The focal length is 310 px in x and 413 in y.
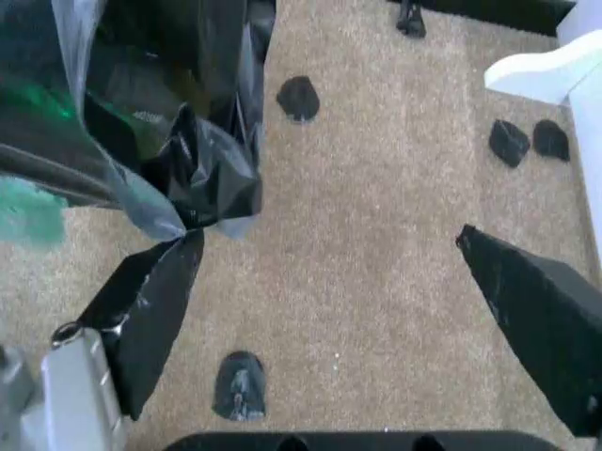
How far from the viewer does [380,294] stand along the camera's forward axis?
419 mm

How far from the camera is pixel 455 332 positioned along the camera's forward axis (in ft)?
1.373

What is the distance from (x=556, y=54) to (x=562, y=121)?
0.088 m

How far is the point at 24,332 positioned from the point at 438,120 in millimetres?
614

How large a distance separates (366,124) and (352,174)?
0.230ft

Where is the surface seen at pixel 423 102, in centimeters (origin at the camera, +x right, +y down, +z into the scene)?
(20.6, -15.3, 49.7)

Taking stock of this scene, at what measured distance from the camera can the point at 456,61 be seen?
0.520 m

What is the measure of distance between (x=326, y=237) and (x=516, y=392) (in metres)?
0.300

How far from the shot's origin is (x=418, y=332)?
0.413 metres

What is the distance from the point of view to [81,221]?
0.399m

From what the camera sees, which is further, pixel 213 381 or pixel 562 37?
pixel 562 37

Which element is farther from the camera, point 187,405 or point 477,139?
point 477,139

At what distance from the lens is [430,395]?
1.302 ft

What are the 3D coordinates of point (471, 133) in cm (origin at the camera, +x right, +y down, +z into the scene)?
(28.2, -11.4, 49.2)

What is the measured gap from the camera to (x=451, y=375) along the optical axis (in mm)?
405

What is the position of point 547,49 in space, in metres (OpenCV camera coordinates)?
(0.441, -0.236, 0.534)

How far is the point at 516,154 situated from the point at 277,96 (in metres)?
0.384

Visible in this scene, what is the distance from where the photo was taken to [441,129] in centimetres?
48.9

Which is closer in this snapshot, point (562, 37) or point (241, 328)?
point (241, 328)

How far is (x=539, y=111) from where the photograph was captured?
1.674 ft

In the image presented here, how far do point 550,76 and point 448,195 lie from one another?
0.747 feet
